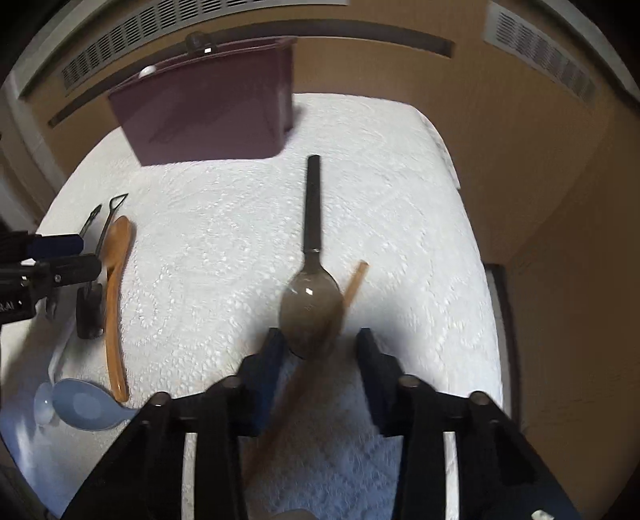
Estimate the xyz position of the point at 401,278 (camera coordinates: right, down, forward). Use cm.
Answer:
(5.2, 0.4, 14.8)

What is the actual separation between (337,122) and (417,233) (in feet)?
0.557

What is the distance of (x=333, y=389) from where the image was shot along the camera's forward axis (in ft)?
0.381

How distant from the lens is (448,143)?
0.342 meters

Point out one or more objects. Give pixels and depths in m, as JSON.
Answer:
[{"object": "white textured cloth", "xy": [400, 224], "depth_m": 0.169}, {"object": "maroon plastic bin", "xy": [208, 108], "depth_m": 0.159}, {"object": "black-handled metal spoon", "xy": [311, 280], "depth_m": 0.140}]

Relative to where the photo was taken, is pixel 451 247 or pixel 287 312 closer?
pixel 287 312

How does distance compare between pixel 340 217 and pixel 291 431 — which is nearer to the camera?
pixel 291 431

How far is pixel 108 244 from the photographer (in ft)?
0.462

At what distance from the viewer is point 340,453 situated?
0.324 feet

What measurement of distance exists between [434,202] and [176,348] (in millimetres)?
215

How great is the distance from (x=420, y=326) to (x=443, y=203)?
4.37 inches

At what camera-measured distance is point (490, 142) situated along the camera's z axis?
0.314 metres

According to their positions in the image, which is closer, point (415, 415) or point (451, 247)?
point (415, 415)

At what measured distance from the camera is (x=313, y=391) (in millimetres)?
115

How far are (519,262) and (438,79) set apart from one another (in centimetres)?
58.7

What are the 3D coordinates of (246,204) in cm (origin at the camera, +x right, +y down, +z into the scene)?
(-5.5, -5.1, 17.7)

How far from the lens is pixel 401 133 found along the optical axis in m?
0.238

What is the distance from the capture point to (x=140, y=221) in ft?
0.566
